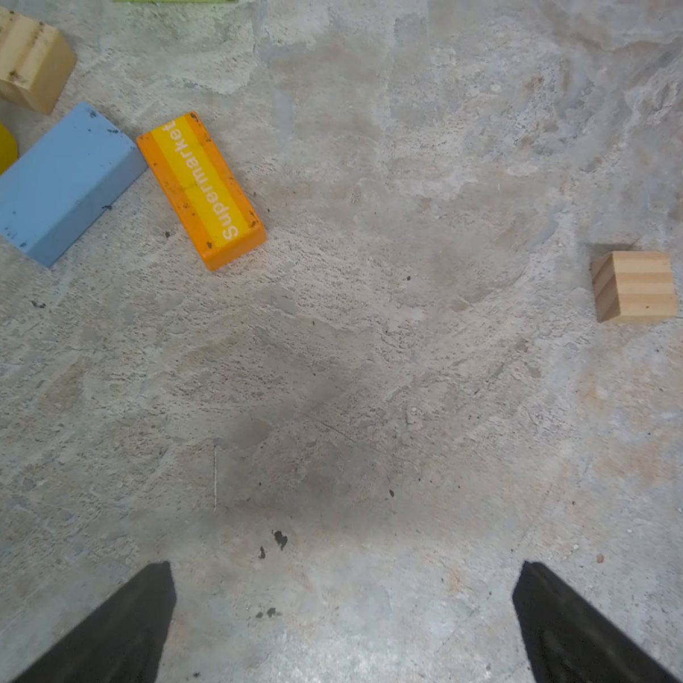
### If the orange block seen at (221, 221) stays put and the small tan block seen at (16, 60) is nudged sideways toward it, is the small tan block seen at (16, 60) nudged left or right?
right

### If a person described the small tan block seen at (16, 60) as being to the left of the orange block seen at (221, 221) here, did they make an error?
no

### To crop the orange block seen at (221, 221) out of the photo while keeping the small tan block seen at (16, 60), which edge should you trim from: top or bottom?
bottom

